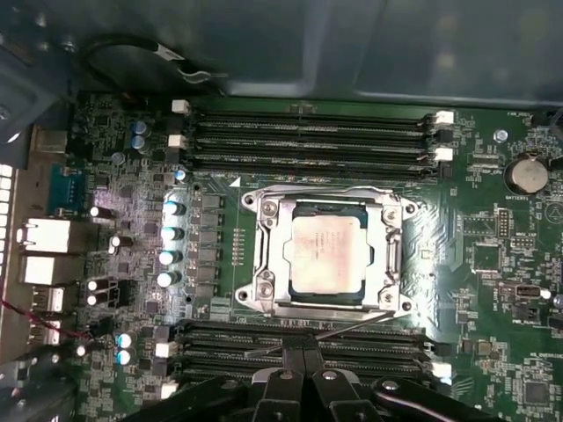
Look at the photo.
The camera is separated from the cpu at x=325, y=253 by nineteen centimetres.
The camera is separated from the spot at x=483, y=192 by twenty centimetres.
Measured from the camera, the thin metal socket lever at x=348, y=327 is twenty centimetres away.
